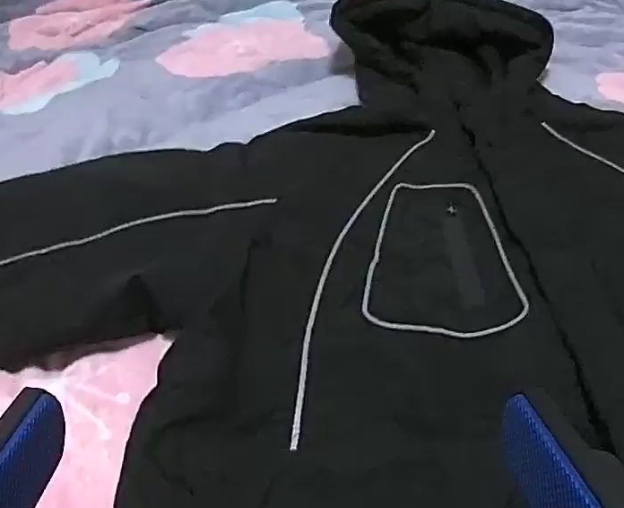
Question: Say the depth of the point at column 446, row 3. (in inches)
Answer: Somewhere near 24.8 in.

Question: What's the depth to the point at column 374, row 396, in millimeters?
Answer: The depth is 294 mm.

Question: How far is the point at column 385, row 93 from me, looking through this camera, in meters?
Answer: Approximately 0.545 m.

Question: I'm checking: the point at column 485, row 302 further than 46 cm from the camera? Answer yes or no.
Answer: no

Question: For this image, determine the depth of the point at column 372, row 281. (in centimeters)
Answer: Its depth is about 36.5 cm.

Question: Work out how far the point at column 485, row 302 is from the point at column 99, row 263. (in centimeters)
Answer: Straight line: 26.2 cm.

